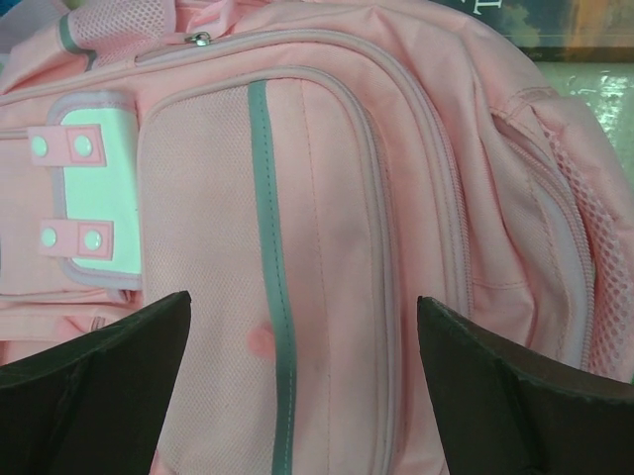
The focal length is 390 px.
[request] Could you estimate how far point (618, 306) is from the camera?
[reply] ~5in.
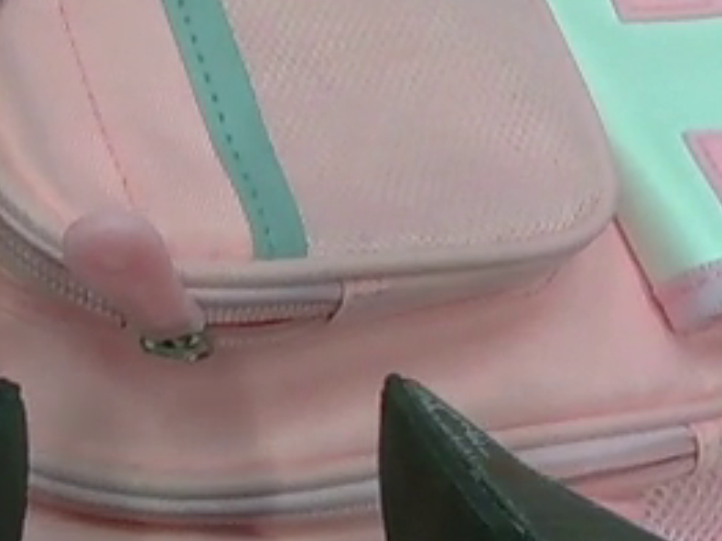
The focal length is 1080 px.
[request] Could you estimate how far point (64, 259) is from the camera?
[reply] ~6in.
